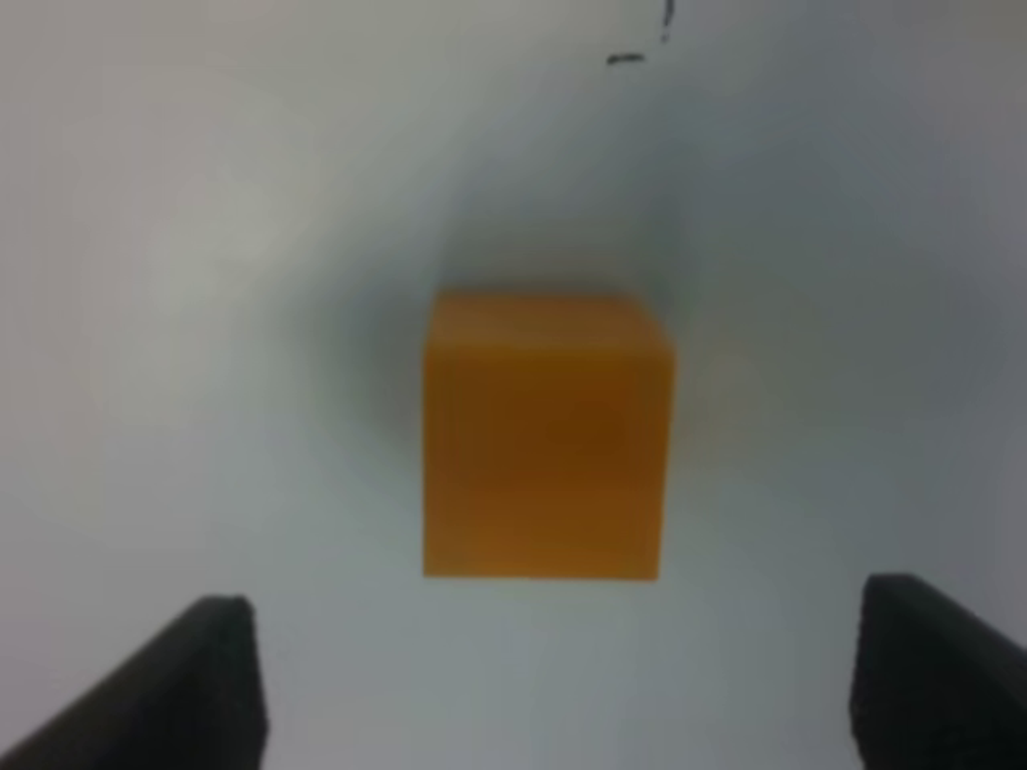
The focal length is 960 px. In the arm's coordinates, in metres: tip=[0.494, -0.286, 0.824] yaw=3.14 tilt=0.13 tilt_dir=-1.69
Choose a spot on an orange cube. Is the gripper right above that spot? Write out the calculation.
Orange cube: pixel (548, 389)
Where the gripper would land: (535, 528)
Error right in the picture ~ 0.002 m
Error up in the picture ~ 0.023 m
Picture right, in the arm's axes = (cos(yaw), sin(yaw)) = (cos(3.14), sin(3.14)) = (-1.000, 0.002)
Picture up, in the arm's axes = (-sin(yaw), cos(yaw)) = (-0.002, -1.000)
Move = error right * picture right + error up * picture up = 0.002 * (-1.000, 0.002) + 0.023 * (-0.002, -1.000) = (-0.002, -0.023) m
New position = tip + move = (0.494, -0.286) + (-0.002, -0.023) = (0.492, -0.309) m
Length of the move = sqrt((-0.002)**2 + (-0.023)**2) = 0.023 m
Lined up (within 0.02 m)? 0.023 >= 0.02, so no
